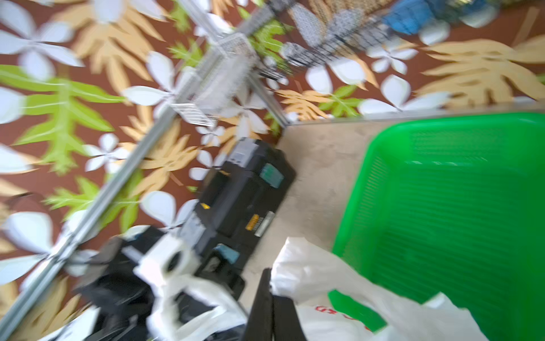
depth from camera for the spot at pixel (92,85)
Use centimeters. Approx. 49.6 cm
the camera and the spot at pixel (101,127) more than 110 cm apart? Answer yes or no. No
Determine the distance from the spot at pixel (96,139) to the spot at pixel (203,112). Use centimeters. Approx. 28.8 cm
Where along the depth axis is the spot at pixel (410,54), counting from the camera, in centimeters? Approx. 42.9 cm
Is it the spot at pixel (203,112) or the spot at pixel (481,297) that's farther from the camera? The spot at pixel (203,112)
